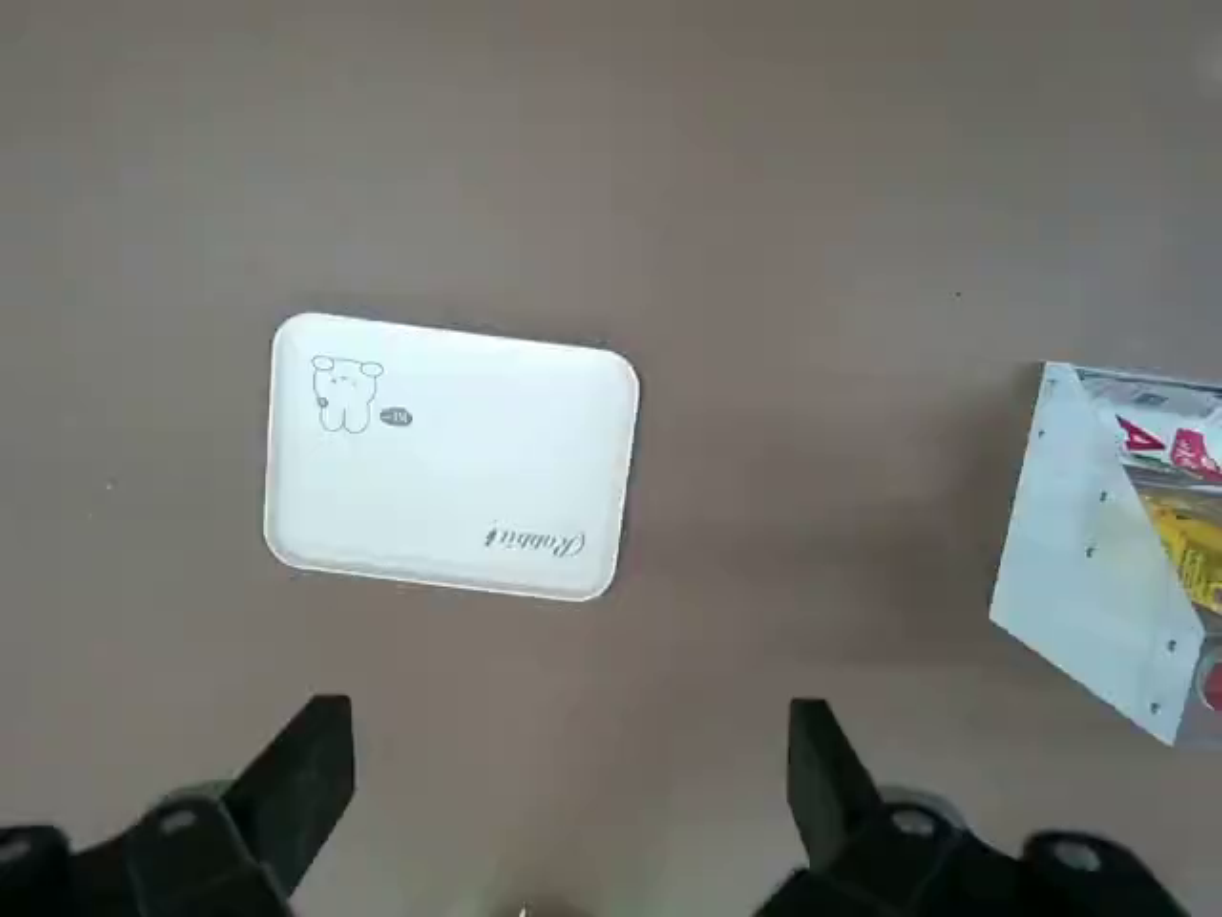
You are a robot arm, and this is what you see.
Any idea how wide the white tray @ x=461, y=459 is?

220 mm

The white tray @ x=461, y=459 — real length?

310 mm

